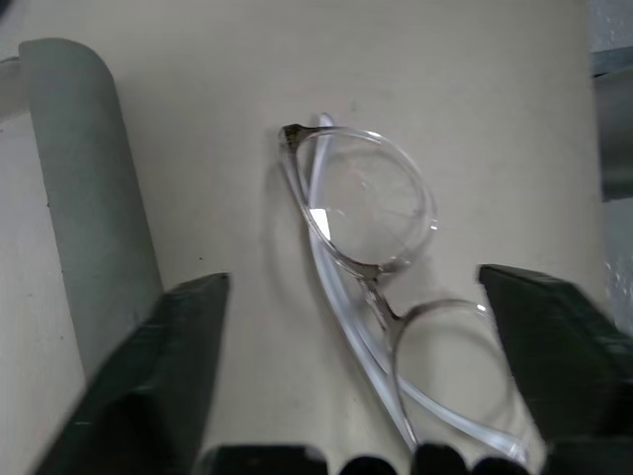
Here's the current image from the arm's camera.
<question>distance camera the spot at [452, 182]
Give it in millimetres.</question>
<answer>136 millimeters</answer>
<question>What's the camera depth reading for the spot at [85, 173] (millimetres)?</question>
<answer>128 millimeters</answer>
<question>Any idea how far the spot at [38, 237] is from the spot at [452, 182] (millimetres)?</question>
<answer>164 millimeters</answer>
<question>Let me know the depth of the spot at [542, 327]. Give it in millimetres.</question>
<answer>76 millimeters</answer>
